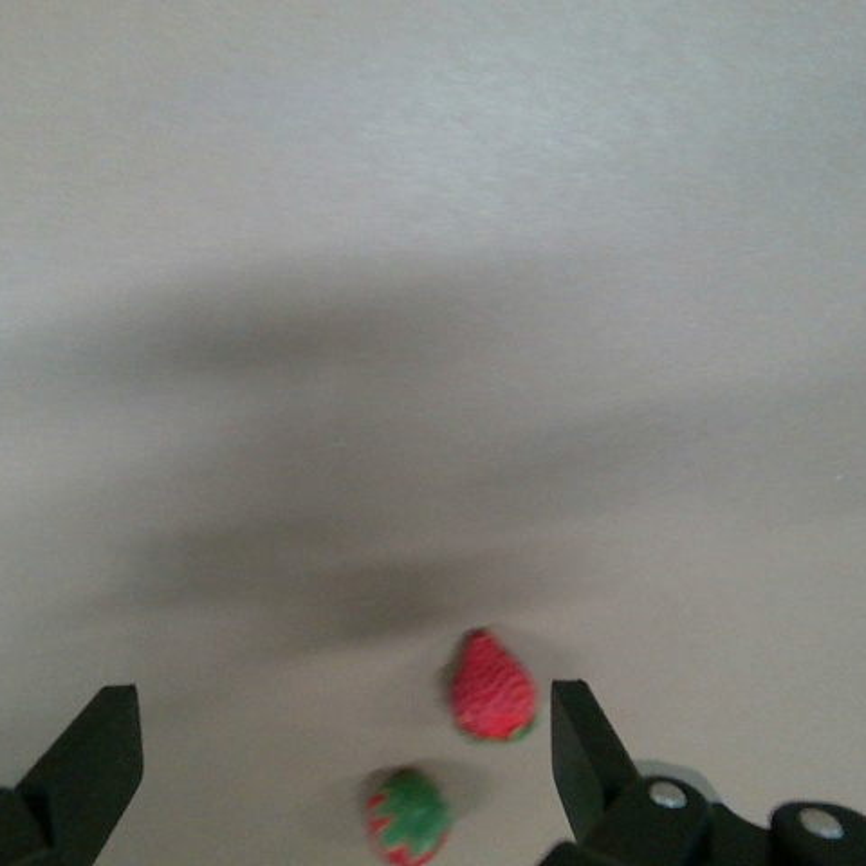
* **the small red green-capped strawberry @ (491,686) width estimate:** 29 mm.
